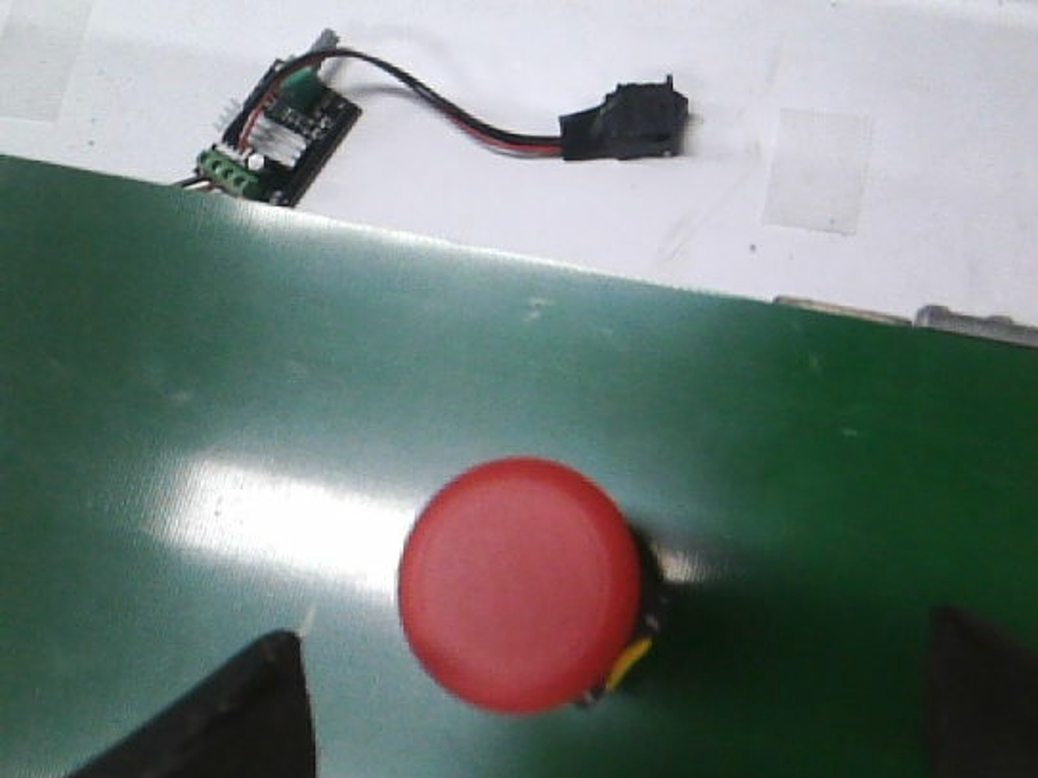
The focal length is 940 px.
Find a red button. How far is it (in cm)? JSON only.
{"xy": [520, 572], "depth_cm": 13.0}
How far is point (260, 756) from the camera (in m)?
0.099
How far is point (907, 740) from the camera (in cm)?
20.3
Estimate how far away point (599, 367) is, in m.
0.223
